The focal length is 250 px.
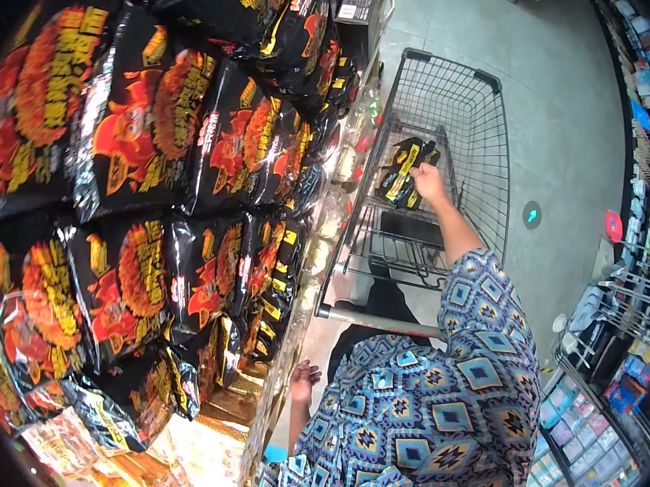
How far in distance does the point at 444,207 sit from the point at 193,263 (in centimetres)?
48.8

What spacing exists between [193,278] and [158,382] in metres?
0.191

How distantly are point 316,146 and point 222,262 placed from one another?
288 millimetres

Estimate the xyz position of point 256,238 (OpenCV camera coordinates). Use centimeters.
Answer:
(-11.3, -0.8, 40.5)

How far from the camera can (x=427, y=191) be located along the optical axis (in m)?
0.544

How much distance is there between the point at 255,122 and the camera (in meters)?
0.296

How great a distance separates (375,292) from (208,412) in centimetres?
72.3

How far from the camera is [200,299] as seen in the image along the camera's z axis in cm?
31.4

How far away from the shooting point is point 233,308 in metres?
0.433

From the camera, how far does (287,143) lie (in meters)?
0.377

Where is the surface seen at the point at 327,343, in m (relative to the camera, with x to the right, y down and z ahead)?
(0.014, 0.645, 1.519)

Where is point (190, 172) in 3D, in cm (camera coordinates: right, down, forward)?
(-15.6, -8.1, 25.1)

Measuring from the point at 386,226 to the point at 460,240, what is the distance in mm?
399

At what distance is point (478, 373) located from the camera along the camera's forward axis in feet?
0.594

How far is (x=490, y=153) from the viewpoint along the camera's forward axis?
0.603 m

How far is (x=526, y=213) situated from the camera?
1.146 metres

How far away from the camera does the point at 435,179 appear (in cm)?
54.0

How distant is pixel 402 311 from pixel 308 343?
88.8 cm
